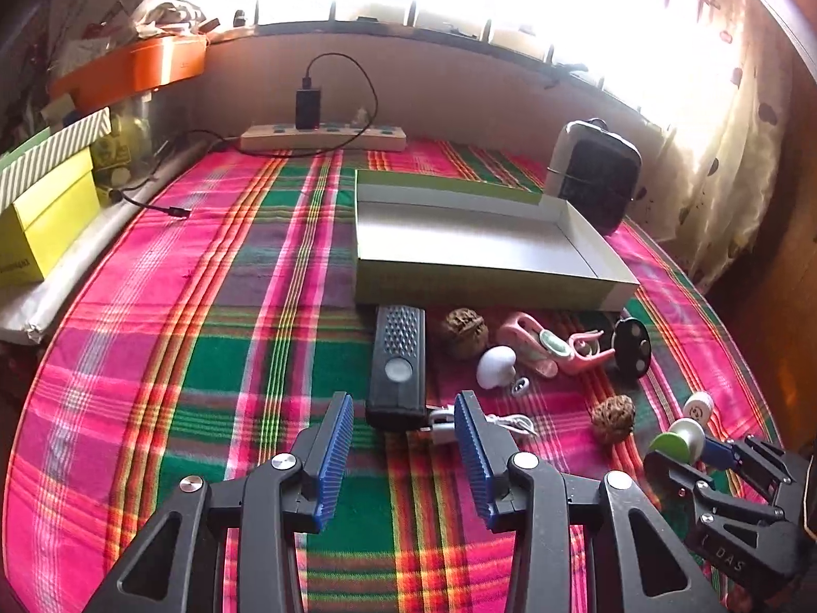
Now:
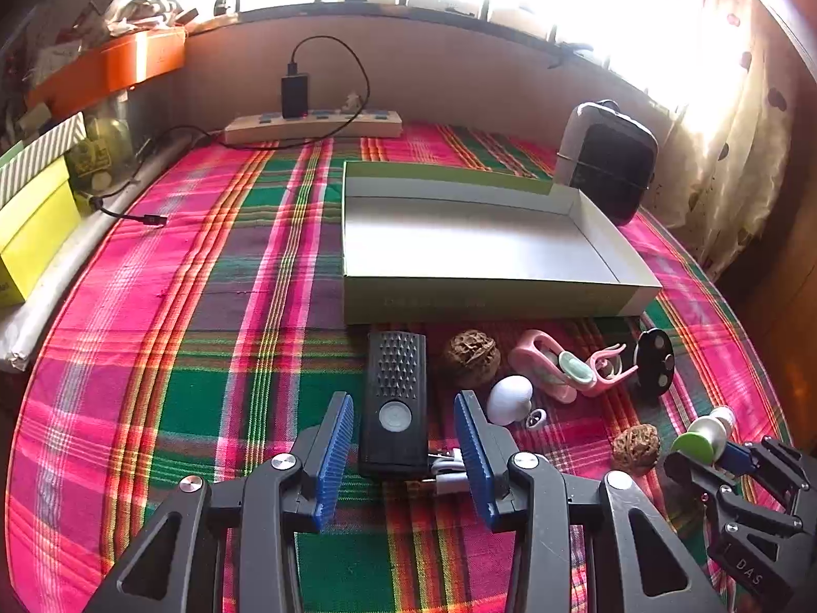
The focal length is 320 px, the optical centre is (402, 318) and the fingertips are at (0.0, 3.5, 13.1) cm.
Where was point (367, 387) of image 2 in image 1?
[375, 351]
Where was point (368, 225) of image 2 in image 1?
[377, 224]
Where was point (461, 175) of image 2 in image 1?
[459, 185]
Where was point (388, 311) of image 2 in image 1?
[394, 291]
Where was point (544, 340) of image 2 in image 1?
[527, 321]
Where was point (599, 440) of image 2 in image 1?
[579, 411]
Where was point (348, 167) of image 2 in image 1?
[359, 175]
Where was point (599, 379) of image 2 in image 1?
[577, 355]
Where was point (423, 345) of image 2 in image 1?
[423, 318]
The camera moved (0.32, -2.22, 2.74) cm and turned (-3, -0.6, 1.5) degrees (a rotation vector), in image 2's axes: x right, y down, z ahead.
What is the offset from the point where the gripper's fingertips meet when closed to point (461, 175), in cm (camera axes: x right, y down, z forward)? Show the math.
Match in image 1: (459, 185)
Lens distortion: too large to triangulate
Depth ≈ 26.0 cm
Right of the camera ≈ 5.2 cm
Down from the camera ≈ -12.7 cm
From the fingertips = (right, down, depth) - fingertips = (5.2, -12.7, 26.0) - (0.0, 3.5, 13.1) = (5.2, -16.2, 12.9) cm
Between the fingers? no
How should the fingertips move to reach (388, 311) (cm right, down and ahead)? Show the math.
Match in image 1: (394, 291)
Lens distortion: small
With the camera's turn undone = (394, 291) rotated by (3, 0.6, -1.5) degrees = (396, 274)
Disparity in y = 274 - 311 = -37 px
Pixels from centre = 274 - 318 = -44 px
Depth = (focal length * move down - pixels from centre * move ahead) / disparity = (320 * (-2.22) - (-44) * 2.74) / (-37) = (-710.4 - (-120.56)) / (-37) = -589.84 / (-37) = 15.9 cm
Right of the camera = (x - centre x) * depth / focal length = (388 - 402) * 15.9 / 320 = -0.7 cm
Down from the camera = (y - centre y) * depth / focal length = (311 - 318) * 15.9 / 320 = -0.3 cm
From the fingertips = (right, down, depth) - fingertips = (-0.7, -0.3, 15.9) - (0.0, 3.5, 13.1) = (-0.7, -3.8, 2.8) cm
Between the fingers? no
